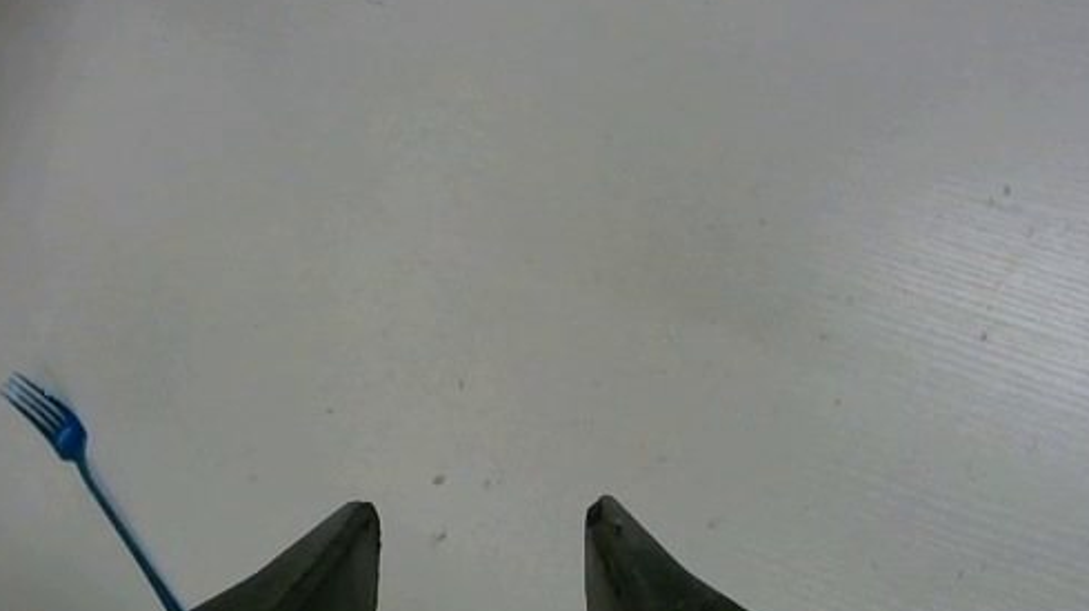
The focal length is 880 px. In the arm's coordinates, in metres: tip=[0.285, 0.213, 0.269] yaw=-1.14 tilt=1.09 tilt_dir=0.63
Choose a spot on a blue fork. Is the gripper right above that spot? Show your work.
Blue fork: pixel (50, 416)
Going straight down, the gripper lands at: (707, 539)
Gap right in the picture ≈ -0.366 m
Gap up in the picture ≈ 0.077 m
Picture right, in the arm's axes = (cos(yaw), sin(yaw)) = (cos(-1.14), sin(-1.14)) = (0.418, -0.909)
Picture up, in the arm's axes = (-sin(yaw), cos(yaw)) = (0.909, 0.418)
Move = gap right × picture right + gap up × picture up = -0.366 × (0.418, -0.909) + 0.077 × (0.909, 0.418) = (-0.083, 0.365) m
Goal = tip + move = (0.285, 0.213) + (-0.083, 0.365) = (0.202, 0.578) m
Length of the move = √((-0.083)² + 0.365²) = 0.374 m
Lined up (within 0.02 m)? 0.374 ≥ 0.02, so no
